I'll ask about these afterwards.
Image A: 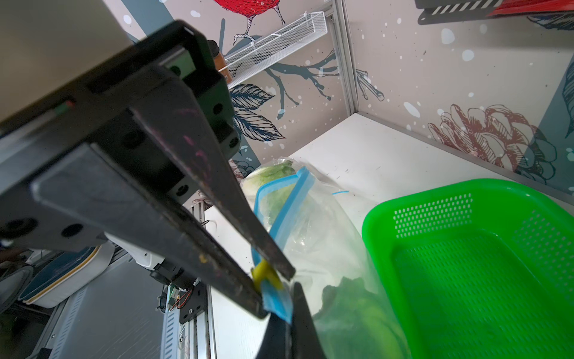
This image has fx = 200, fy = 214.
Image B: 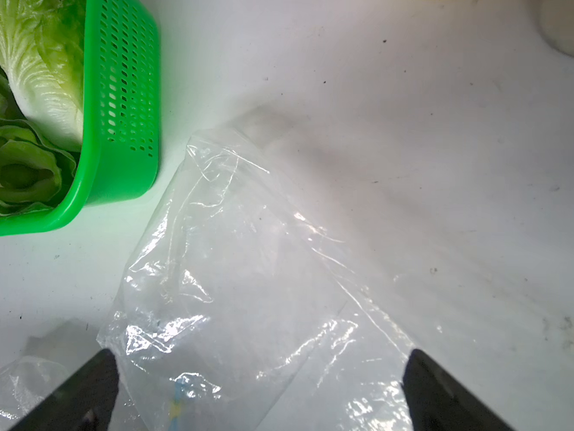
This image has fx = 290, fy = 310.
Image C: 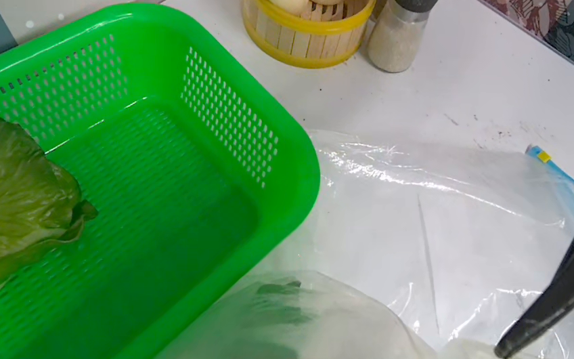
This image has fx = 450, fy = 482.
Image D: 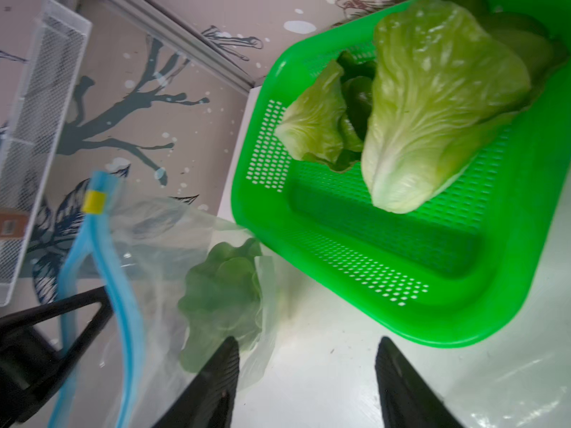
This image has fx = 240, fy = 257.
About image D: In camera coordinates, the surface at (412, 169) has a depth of 20.2 cm.
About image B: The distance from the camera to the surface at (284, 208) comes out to 23.6 cm.
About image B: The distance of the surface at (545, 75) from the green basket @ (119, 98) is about 29.5 cm.
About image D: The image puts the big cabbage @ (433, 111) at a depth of 16.2 cm.
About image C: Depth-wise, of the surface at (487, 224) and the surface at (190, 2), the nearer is the surface at (487, 224).
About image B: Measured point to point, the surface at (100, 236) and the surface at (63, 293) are 10.0 cm apart.
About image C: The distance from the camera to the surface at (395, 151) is 51.6 cm.
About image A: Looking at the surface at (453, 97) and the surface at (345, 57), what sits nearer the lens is the surface at (453, 97).
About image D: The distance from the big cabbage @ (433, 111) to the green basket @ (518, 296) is 12.3 cm.
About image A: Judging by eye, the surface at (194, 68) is 9.8 cm from the camera.
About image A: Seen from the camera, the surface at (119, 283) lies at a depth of 67.1 cm.
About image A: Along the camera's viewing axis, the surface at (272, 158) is 85.6 cm out.
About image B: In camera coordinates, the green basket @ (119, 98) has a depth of 23.1 cm.
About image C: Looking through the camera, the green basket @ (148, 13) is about 43.5 cm away.
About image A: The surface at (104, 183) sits 6.5 cm from the camera.
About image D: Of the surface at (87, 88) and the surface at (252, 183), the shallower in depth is the surface at (252, 183).
